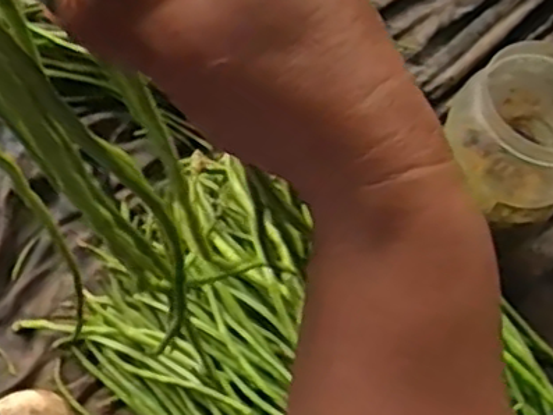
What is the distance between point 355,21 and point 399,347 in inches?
3.51

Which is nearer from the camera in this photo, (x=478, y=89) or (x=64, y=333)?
(x=478, y=89)

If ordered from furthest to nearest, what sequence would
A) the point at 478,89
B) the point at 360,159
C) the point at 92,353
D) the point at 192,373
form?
the point at 92,353 → the point at 192,373 → the point at 478,89 → the point at 360,159

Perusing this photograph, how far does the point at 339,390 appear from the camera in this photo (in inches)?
8.73

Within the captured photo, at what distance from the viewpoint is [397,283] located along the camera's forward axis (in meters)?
0.212

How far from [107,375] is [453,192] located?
542 mm

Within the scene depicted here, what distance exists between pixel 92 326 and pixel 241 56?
1.789 ft

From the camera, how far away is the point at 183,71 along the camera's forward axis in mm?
218

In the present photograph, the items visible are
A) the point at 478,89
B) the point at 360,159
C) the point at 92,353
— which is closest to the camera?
the point at 360,159

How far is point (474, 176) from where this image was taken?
1.949 feet

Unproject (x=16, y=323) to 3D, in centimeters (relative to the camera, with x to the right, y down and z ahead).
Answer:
(-24.1, 10.8, 73.5)

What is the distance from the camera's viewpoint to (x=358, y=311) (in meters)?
0.217

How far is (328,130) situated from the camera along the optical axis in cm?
20.9

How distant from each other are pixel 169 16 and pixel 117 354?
0.517 metres

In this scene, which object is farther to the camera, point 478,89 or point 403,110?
point 478,89

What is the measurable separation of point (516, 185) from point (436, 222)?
40.2 cm

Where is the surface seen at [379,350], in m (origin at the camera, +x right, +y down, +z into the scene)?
(0.028, 0.039, 0.212)

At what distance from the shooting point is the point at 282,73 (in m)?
0.207

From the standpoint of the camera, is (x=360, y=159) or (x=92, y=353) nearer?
(x=360, y=159)

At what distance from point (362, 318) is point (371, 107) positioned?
5.8 cm

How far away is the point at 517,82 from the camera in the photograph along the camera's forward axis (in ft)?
2.095

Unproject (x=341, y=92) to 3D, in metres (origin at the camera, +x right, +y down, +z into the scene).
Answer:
(0.017, -0.030, 0.207)

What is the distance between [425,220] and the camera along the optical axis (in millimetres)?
211
